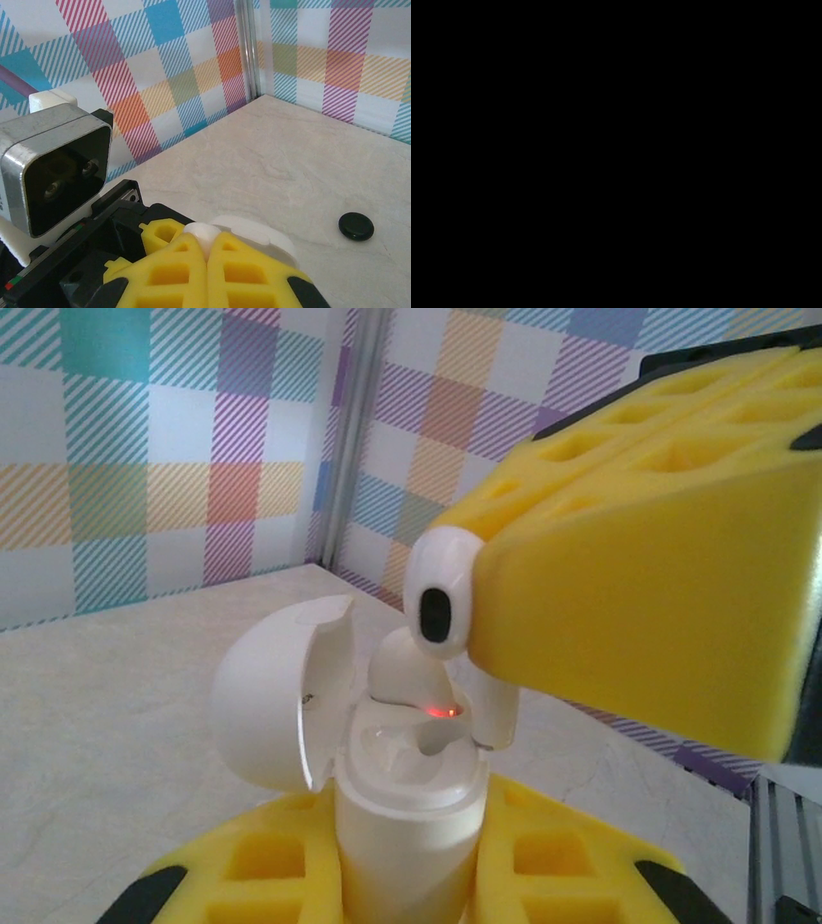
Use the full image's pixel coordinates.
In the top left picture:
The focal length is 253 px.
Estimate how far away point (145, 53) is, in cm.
62.6
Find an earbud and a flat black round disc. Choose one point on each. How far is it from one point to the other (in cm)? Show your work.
Earbud: pixel (202, 232), depth ≈ 8.8 cm
Flat black round disc: pixel (356, 225), depth ≈ 39.6 cm
Difference in the image plane ≈ 25.9 cm
Depth difference = 39.6 - 8.8 = 30.8 cm
Straight-line distance = √(difference in the image plane² + depth difference²) = √(25.9² + 30.8²) = 40.2 cm
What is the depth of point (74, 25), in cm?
52.0
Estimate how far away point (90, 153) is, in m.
0.106
